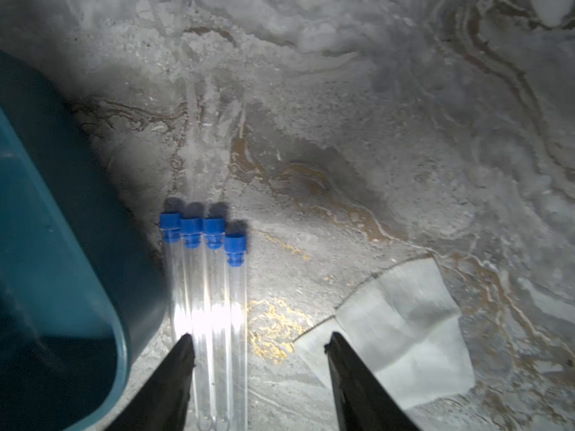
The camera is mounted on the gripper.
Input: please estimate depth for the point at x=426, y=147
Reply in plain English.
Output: It's roughly 6.4 inches from the lens.
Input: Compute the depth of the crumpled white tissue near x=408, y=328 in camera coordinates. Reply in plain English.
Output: Maybe 6.8 inches.
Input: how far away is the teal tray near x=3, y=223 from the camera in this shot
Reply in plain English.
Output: The camera is 7.1 inches from the teal tray near x=3, y=223.
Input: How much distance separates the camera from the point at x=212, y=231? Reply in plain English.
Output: I'd say 6.4 inches.
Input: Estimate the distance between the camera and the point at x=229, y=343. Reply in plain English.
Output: About 7.3 inches.
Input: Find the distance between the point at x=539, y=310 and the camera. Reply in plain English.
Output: It's 6.8 inches away.
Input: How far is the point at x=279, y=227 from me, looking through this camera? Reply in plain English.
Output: The camera is 6.8 inches from the point at x=279, y=227.
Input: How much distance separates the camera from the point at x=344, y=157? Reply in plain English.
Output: Close to 6.5 inches.
